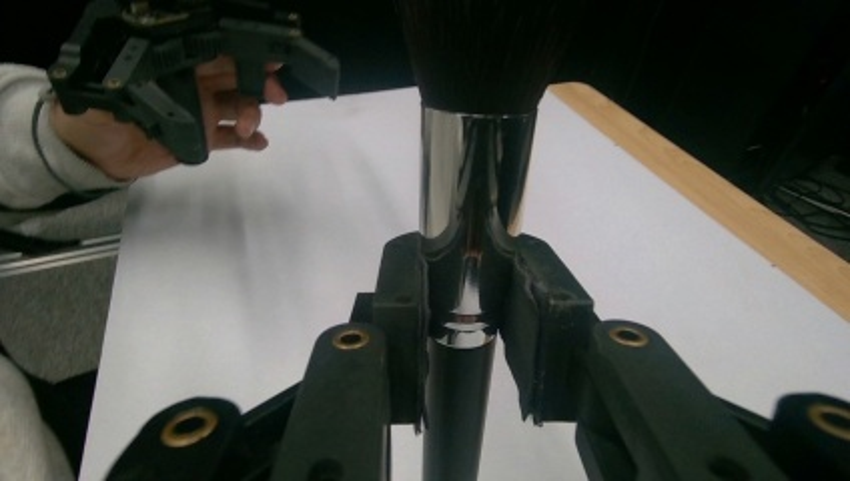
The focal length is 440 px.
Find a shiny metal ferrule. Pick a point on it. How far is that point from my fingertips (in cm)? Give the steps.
Where the fingertips would meet: at (458, 265), depth ≈ 11.2 cm
Shiny metal ferrule: at (476, 145), depth ≈ 7.5 cm
Ahead = object depth - fingertip depth = 7.5 - 11.2 = -3.7 cm
Right of the fingertips ≈ 0.0 cm
Down from the fingertips ≈ -2.3 cm
Straight-line distance = sqrt(ahead^2 + right^2 + down^2) = sqrt((-3.7)^2 + 0.0^2 + (-2.3)^2) = 4.4 cm
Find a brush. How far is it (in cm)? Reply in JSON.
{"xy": [486, 45], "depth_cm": 6.4}
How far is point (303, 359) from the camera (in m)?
0.279
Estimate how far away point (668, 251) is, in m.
0.367
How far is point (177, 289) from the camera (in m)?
0.315
